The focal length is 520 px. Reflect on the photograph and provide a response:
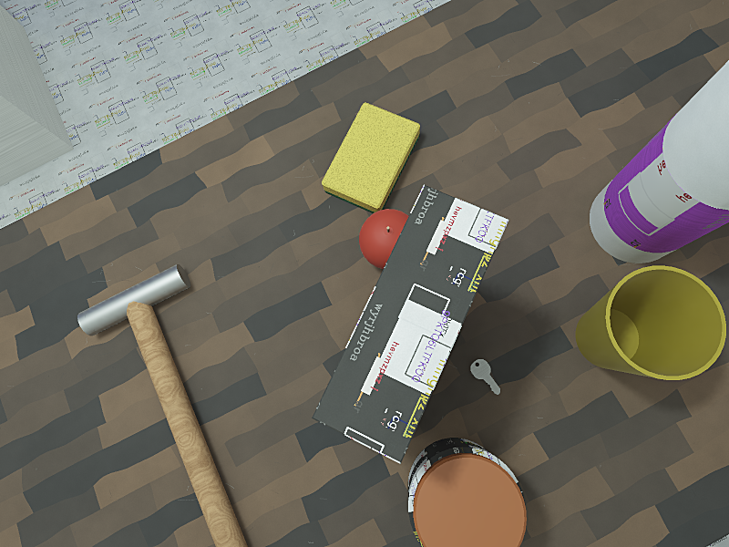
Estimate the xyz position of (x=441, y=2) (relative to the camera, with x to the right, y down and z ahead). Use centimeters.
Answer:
(22.0, -77.3, 148.2)

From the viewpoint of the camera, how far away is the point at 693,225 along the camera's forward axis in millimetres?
400

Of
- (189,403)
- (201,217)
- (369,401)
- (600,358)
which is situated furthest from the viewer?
(201,217)

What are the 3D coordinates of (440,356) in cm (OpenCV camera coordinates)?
(4.4, 4.9, 30.2)

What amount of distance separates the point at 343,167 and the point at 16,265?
37.2cm

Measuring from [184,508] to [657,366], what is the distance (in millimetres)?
446

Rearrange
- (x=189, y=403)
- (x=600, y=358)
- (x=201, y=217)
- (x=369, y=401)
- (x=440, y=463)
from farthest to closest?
(x=201, y=217) → (x=189, y=403) → (x=600, y=358) → (x=440, y=463) → (x=369, y=401)

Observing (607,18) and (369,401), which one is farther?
(607,18)

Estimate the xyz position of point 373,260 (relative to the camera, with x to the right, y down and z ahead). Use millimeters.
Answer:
(8, -13, 497)

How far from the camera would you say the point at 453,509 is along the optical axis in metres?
0.376

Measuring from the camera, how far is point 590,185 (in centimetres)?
53.5

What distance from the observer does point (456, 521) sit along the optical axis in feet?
1.226

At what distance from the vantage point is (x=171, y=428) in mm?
492

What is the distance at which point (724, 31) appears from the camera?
56.2cm

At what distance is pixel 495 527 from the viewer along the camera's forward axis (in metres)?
0.371

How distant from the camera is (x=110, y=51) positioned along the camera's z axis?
5.024ft

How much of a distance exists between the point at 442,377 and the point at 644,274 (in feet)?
0.657

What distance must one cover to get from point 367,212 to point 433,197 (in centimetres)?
22.7

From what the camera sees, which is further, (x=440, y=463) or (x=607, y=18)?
(x=607, y=18)

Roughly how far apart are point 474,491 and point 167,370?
30.6 centimetres

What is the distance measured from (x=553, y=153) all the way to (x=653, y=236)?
0.149 metres

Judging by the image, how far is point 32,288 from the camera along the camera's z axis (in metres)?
0.558

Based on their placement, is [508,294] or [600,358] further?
[508,294]
